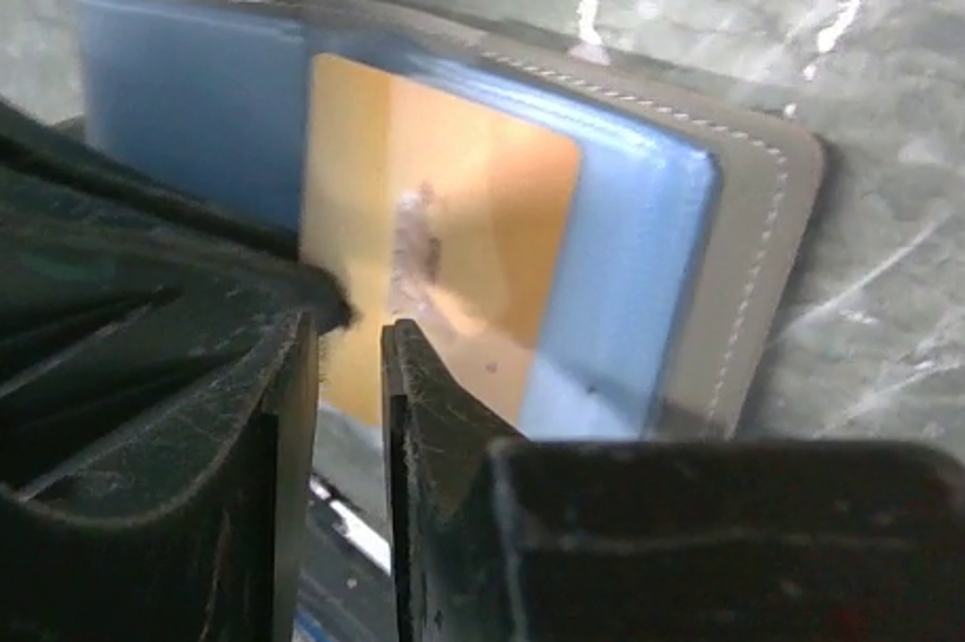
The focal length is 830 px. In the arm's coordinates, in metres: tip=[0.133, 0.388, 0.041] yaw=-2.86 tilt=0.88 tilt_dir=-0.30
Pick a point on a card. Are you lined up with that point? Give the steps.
Card: at (438, 195)
Spot straight below the gripper: (434, 290)
Error right in the image ≈ 0.001 m
Error up in the image ≈ 0.021 m
Image right, in the arm's axes = (cos(yaw), sin(yaw)) = (cos(-2.86), sin(-2.86)) = (-0.961, -0.278)
Image up, in the arm's axes = (-sin(yaw), cos(yaw)) = (0.278, -0.961)
Move = error right × image right + error up × image up = 0.001 × (-0.961, -0.278) + 0.021 × (0.278, -0.961) = (0.005, -0.020) m
Target = tip + move = (0.133, 0.388) + (0.005, -0.020) = (0.138, 0.368) m
Distance to move = √(0.005² + (-0.020)²) = 0.021 m
Lined up (within 0.02 m)? 0.021 ≥ 0.02, so no
